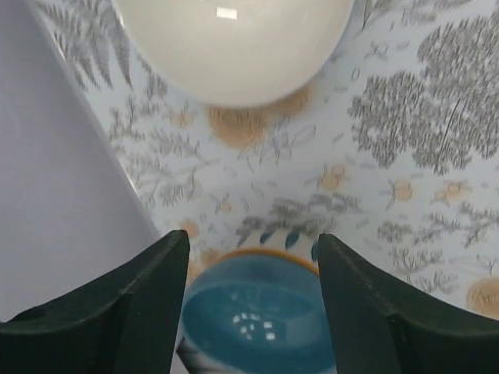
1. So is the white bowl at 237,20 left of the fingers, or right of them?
left
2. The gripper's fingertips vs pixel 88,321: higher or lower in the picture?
higher
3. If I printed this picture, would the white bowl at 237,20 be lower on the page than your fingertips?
no
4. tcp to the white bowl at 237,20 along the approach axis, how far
about 5.8 inches
